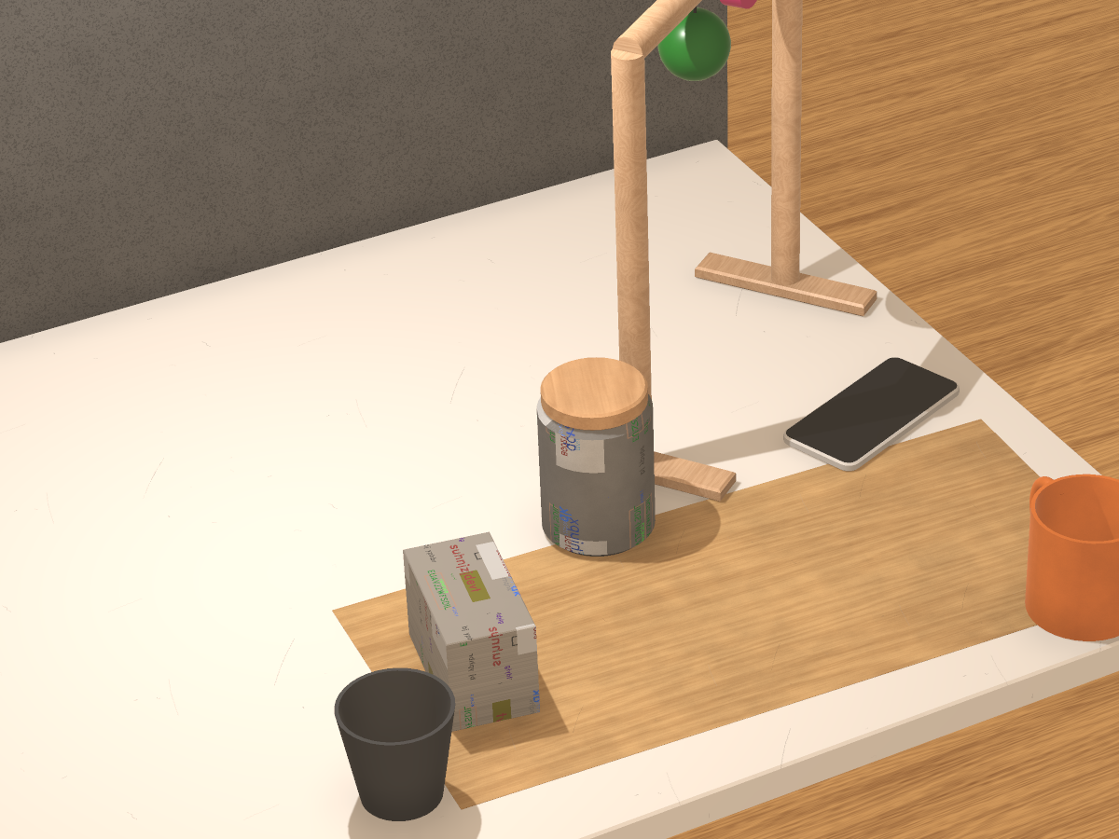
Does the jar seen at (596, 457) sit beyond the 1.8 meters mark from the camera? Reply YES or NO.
YES.
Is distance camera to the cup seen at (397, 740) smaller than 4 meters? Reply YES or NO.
YES.
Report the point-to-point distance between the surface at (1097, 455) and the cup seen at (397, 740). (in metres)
1.84 meters.
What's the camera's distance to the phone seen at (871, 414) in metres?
2.63 meters.
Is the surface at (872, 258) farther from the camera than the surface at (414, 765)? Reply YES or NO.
YES.
